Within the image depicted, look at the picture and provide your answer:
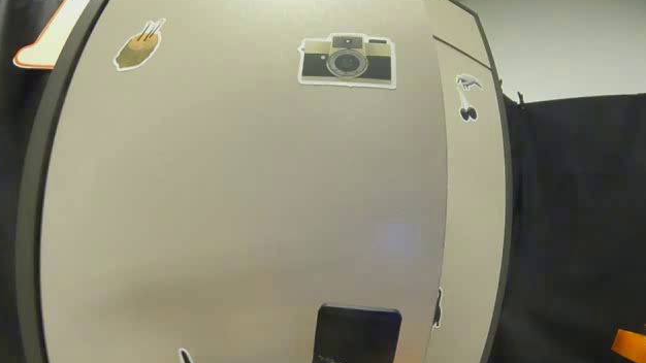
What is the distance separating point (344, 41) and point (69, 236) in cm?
19.1

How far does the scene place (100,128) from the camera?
15.7 centimetres

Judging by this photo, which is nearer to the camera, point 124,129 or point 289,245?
point 289,245

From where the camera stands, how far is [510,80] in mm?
1151

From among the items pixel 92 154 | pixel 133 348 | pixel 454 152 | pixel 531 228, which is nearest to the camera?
pixel 133 348

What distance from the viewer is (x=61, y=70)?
170 mm

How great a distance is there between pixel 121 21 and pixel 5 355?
0.628 metres

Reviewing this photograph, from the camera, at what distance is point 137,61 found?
165 millimetres

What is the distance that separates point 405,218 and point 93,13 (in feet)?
0.916

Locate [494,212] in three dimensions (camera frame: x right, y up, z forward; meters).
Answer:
(0.212, -0.034, 0.366)

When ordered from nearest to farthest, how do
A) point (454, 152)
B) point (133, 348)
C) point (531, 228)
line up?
1. point (133, 348)
2. point (454, 152)
3. point (531, 228)

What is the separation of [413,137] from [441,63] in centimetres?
28.8

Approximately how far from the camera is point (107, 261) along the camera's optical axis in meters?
0.138

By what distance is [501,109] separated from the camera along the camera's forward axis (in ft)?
1.334

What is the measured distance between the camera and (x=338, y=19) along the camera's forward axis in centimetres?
15.9

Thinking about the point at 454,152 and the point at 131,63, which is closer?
the point at 131,63

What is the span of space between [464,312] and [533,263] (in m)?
0.657

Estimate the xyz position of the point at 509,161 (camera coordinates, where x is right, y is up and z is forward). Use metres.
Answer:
(0.249, 0.041, 0.393)

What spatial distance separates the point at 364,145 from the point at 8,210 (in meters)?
0.559

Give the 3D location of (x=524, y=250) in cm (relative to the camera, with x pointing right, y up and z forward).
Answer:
(61.4, -19.6, 84.0)

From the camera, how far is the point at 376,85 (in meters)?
0.148

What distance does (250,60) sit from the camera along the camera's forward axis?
15.6 cm
